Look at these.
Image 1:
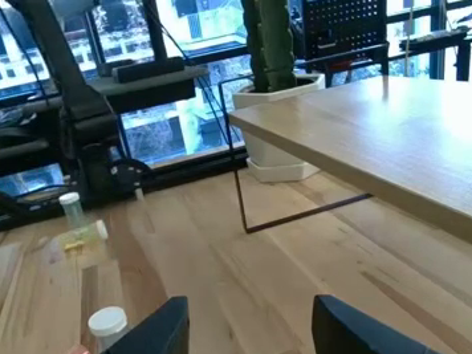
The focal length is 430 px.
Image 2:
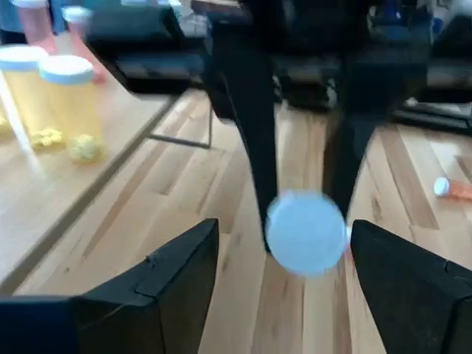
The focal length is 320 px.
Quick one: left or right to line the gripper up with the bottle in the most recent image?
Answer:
Left
